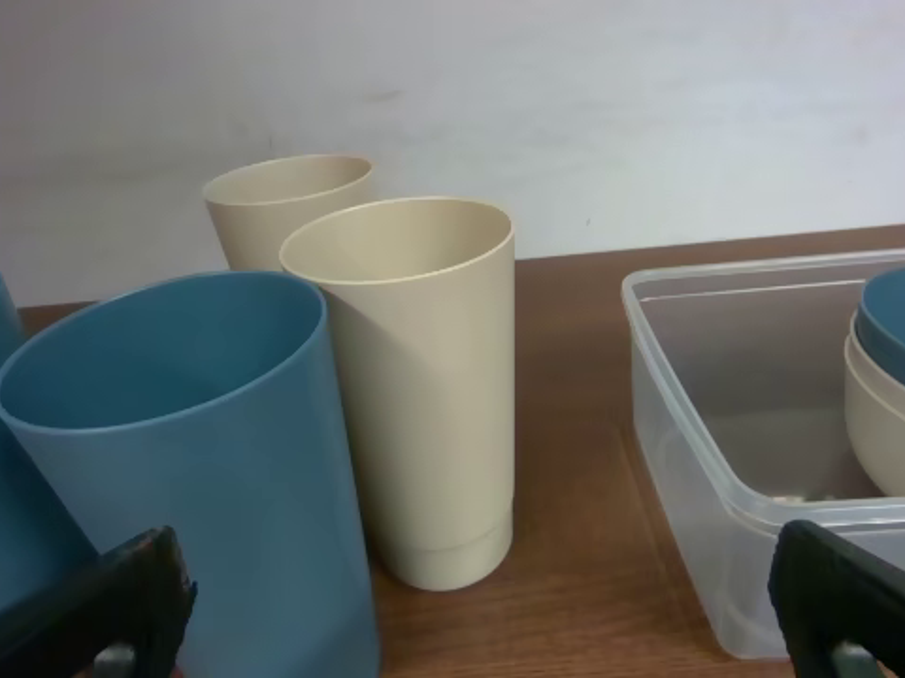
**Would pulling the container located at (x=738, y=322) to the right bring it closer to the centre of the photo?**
no

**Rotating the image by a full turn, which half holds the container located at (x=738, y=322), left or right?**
right

